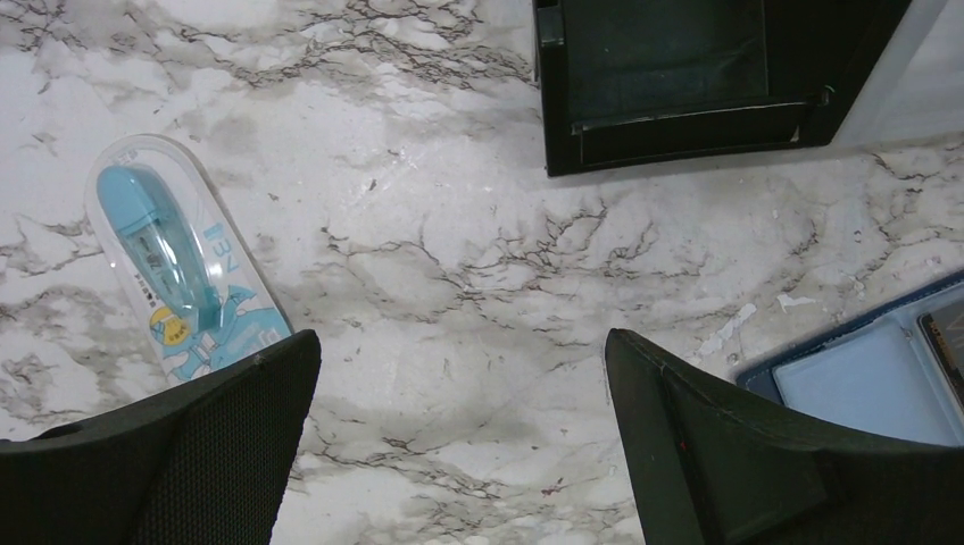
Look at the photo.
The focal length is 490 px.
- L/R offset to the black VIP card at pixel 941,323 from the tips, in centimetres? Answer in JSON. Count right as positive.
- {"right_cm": 22.1}
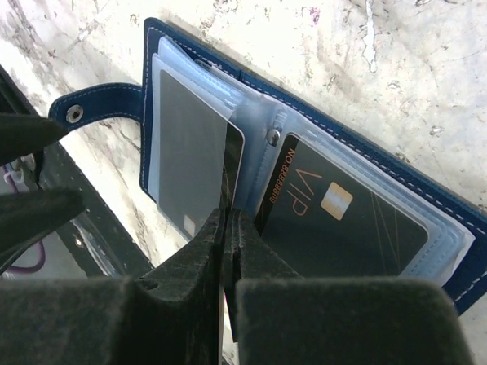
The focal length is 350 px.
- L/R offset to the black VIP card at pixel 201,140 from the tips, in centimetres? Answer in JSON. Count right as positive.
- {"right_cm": -1.1}
